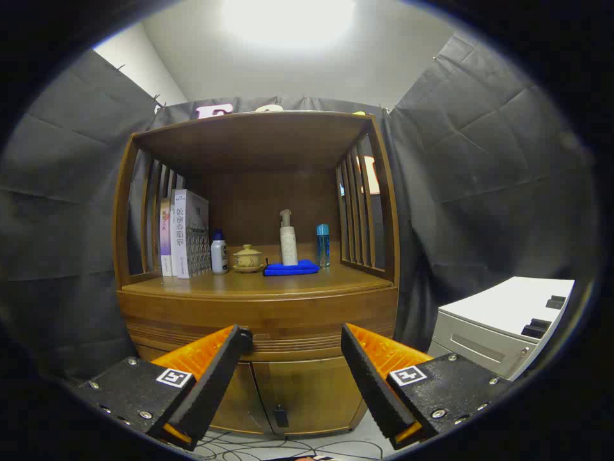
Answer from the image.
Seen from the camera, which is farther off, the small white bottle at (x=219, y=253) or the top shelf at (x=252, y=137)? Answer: the small white bottle
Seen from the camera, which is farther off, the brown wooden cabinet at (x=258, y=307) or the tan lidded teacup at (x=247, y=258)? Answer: the tan lidded teacup
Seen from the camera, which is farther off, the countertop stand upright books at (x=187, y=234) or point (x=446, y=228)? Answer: point (x=446, y=228)
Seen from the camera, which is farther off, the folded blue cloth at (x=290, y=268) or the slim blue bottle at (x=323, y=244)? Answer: the slim blue bottle
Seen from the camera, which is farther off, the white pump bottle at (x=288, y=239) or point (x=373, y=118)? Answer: the white pump bottle at (x=288, y=239)
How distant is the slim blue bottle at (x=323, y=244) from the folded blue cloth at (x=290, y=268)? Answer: roughly 14 cm
